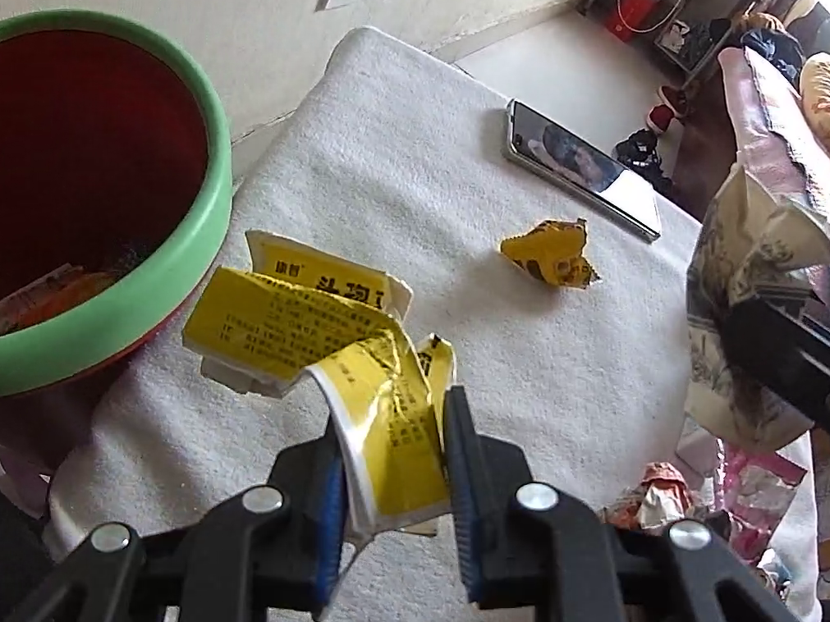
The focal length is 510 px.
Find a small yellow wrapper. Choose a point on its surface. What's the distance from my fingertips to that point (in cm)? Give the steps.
Where the fingertips would meet: at (401, 410), depth ≈ 13.1 cm
Small yellow wrapper: at (549, 252), depth ≈ 28.7 cm
Ahead = object depth - fingertip depth = 28.7 - 13.1 = 15.6 cm
Right of the fingertips ≈ 8.6 cm
Down from the fingertips ≈ -5.0 cm
Total distance = sqrt(ahead^2 + right^2 + down^2) = sqrt(15.6^2 + 8.6^2 + (-5.0)^2) = 18.5 cm
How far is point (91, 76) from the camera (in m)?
0.259
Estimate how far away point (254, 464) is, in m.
0.189
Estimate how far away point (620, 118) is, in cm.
157.3
